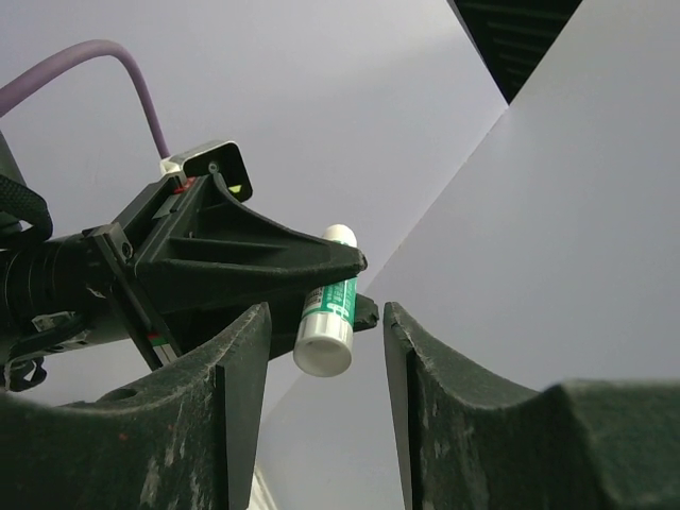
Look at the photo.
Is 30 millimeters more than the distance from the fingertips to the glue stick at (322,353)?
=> yes
